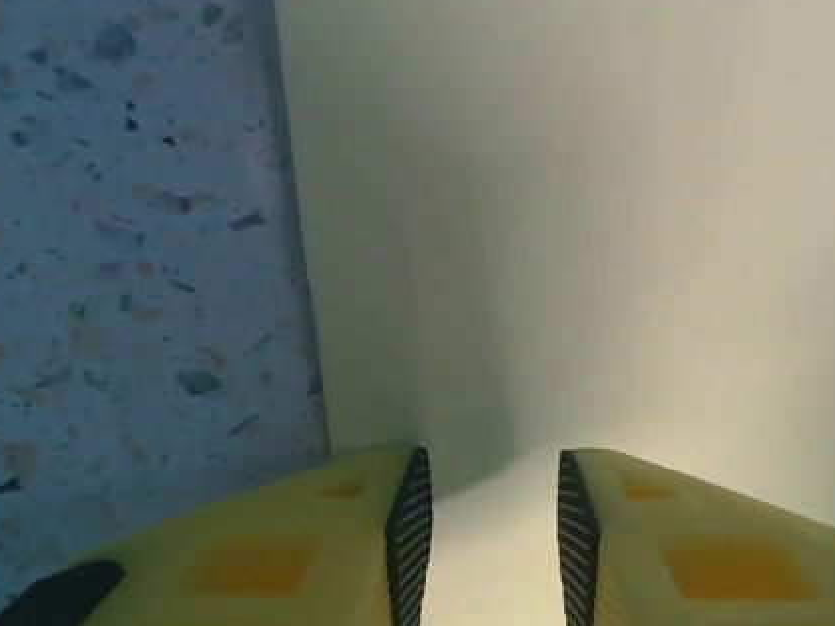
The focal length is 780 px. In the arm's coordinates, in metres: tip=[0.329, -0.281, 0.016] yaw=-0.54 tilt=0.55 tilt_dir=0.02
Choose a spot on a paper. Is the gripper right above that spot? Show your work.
Paper: at (602, 180)
Where the gripper would land: (476, 465)
Gap right in the image ≈ 0.018 m
Gap up in the image ≈ 0.035 m
Image right, in the arm's axes = (cos(yaw), sin(yaw)) = (cos(-0.54), sin(-0.54)) = (0.858, -0.514)
Image up, in the arm's axes = (-sin(yaw), cos(yaw)) = (0.514, 0.858)
Move = gap right × image right + gap up × image up = 0.018 × (0.858, -0.514) + 0.035 × (0.514, 0.858) = (0.033, 0.021) m
Goal = tip + move = (0.329, -0.281) + (0.033, 0.021) = (0.362, -0.260) m
Distance to move = √(0.033² + 0.021²) = 0.039 m
Lined up (within 0.02 m)? 0.039 ≥ 0.02, so no
